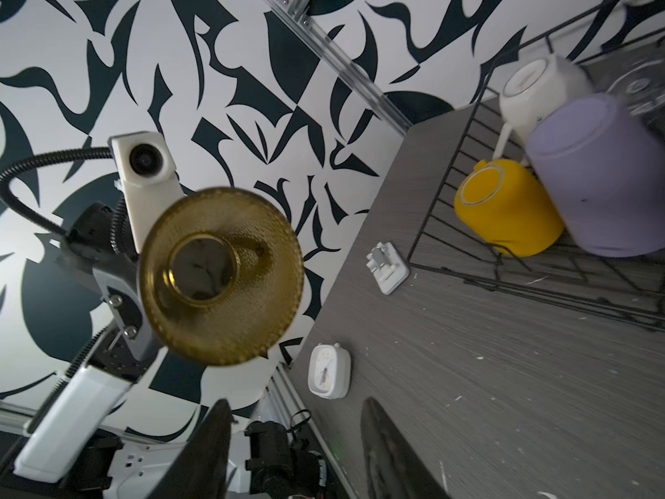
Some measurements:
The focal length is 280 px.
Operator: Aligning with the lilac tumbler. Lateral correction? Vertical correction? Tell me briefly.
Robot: Go 28.2cm to the right and 1.8cm up.
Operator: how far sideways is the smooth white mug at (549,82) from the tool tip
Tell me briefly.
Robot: Probably 28.2cm to the right.
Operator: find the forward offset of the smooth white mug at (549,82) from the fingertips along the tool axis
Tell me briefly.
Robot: That'd be 29.0cm.
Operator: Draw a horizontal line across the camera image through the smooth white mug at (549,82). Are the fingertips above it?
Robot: No.
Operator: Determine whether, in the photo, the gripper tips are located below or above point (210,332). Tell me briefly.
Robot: In the photo, the gripper tips are below point (210,332).
